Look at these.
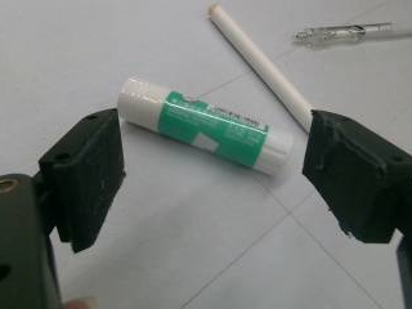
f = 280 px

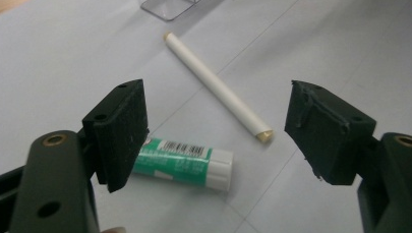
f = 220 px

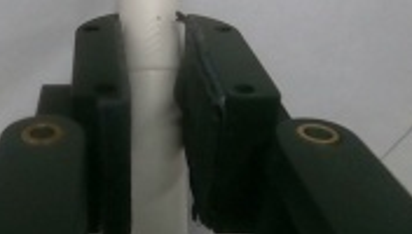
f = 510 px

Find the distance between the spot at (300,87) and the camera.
~12.0 cm
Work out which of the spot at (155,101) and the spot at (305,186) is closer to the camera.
The spot at (305,186)
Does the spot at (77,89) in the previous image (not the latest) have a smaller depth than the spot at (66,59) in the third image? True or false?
False
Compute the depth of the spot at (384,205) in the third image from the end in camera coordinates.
~7.7 cm
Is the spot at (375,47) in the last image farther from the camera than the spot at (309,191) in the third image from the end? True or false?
False
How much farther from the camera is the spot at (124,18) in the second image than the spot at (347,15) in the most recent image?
13.5 cm
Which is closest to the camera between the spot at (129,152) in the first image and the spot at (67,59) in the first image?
The spot at (129,152) in the first image
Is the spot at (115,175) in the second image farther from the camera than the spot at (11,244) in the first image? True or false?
True
